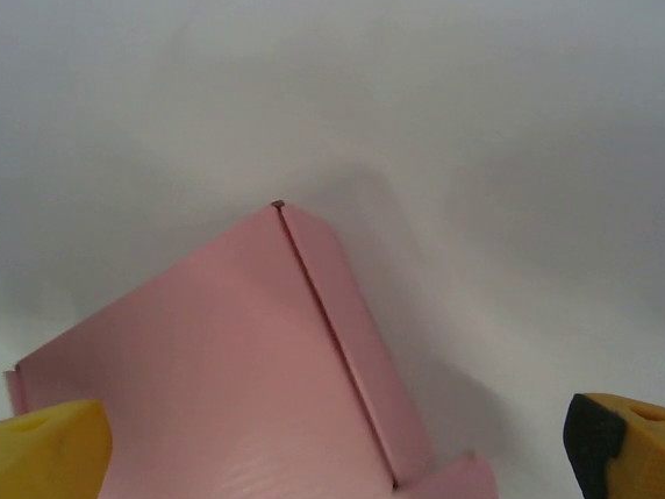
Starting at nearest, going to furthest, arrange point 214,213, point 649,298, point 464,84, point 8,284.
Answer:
point 649,298
point 464,84
point 214,213
point 8,284

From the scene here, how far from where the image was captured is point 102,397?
6.56 inches

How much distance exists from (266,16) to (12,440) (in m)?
0.201

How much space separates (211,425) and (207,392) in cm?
1.1

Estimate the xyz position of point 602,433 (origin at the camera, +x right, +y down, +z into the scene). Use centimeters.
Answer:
(5.0, 3.4, 8.3)

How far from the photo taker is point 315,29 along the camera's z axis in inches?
8.08

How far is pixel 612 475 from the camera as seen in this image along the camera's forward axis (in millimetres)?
80

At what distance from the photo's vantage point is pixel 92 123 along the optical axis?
24.8 cm

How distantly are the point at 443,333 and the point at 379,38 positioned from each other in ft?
0.413

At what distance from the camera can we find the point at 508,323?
16.3cm

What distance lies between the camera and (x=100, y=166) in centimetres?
24.3

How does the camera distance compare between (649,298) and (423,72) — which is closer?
(649,298)

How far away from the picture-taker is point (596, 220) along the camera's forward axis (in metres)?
0.157

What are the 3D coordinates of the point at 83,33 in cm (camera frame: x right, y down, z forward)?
(-14.3, -12.4, 25.9)

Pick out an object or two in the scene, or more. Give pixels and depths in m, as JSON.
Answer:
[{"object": "box", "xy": [233, 378], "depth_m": 0.149}]

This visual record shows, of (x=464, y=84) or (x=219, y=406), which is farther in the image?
(x=464, y=84)

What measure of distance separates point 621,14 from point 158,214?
0.212 m

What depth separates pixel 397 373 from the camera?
172mm
